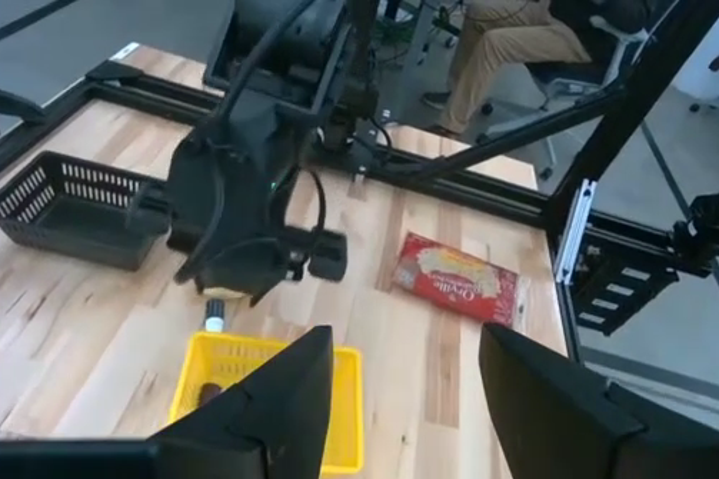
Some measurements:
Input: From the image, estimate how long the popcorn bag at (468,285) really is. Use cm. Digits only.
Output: 16.0
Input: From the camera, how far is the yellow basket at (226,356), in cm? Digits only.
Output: 43.2
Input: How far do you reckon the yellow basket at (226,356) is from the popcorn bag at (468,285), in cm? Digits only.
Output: 31.2
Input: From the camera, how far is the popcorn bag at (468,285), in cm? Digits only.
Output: 59.4
